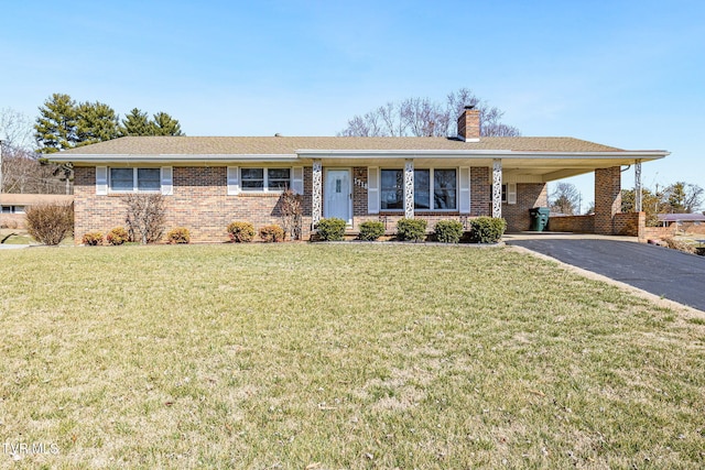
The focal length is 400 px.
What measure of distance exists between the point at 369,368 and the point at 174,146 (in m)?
13.7

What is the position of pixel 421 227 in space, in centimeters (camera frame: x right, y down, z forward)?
(211, -24, 1227)

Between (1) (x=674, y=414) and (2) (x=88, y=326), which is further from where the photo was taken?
(2) (x=88, y=326)

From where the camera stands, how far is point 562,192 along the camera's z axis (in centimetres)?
4334

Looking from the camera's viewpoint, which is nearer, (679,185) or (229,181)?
(229,181)

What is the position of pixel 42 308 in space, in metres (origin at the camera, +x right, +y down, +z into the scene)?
(-3.92, 0.93, 5.06)

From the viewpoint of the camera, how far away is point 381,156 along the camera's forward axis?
41.8 ft

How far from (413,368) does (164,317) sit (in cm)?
310

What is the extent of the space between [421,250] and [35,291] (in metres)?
7.85

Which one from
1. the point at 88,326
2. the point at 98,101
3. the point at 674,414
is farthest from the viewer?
the point at 98,101

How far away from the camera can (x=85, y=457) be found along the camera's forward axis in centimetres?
226

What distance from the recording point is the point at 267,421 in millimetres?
2676

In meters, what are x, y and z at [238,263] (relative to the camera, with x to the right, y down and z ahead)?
(-2.40, 0.60, 8.44)

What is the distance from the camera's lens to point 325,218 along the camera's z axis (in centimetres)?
1327

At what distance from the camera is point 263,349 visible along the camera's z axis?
3916 millimetres

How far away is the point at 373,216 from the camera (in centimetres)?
1413

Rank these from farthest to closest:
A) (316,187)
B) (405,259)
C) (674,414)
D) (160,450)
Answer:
(316,187)
(405,259)
(674,414)
(160,450)

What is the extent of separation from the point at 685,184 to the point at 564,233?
25429 millimetres

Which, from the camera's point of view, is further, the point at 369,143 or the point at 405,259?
the point at 369,143

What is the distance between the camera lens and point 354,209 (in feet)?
46.8

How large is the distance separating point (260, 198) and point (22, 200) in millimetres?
29895

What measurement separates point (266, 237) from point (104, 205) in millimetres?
5764

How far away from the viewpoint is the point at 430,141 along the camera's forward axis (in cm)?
1532
